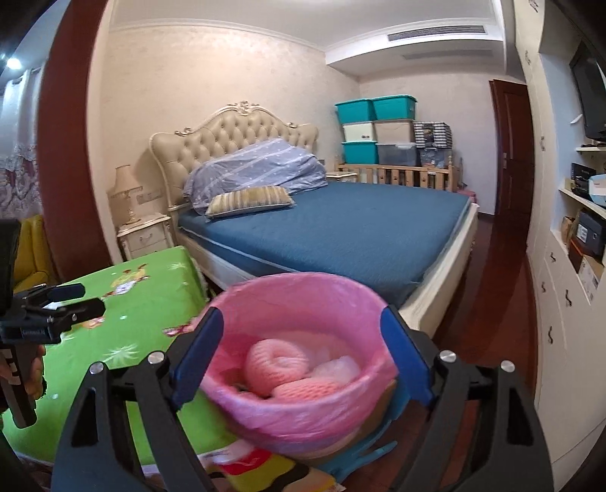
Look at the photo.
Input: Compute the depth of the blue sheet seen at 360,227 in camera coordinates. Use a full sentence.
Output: In this image, the depth of the blue sheet seen at 360,227 is roughly 99 cm.
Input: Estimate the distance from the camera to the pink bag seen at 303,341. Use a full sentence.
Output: By my estimate, the pink bag seen at 303,341 is 36 cm from the camera.
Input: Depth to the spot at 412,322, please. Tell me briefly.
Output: The spot at 412,322 is at a depth of 55 cm.
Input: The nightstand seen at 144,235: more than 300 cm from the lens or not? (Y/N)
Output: N
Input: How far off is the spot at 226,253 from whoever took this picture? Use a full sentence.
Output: The distance between the lens and the spot at 226,253 is 119 cm.
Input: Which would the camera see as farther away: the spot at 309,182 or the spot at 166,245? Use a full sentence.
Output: Between the spot at 309,182 and the spot at 166,245, the more distant from the lens is the spot at 309,182.
